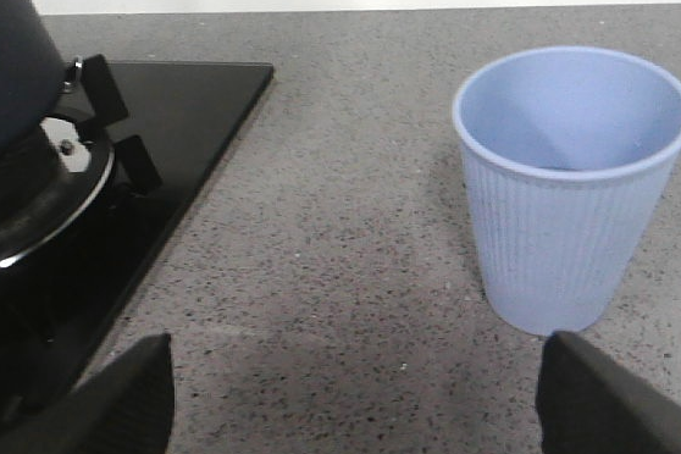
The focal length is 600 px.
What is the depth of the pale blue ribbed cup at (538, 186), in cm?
25.5
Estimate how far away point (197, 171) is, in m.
0.39
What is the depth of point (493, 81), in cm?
24.6
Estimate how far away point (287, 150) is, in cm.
40.3
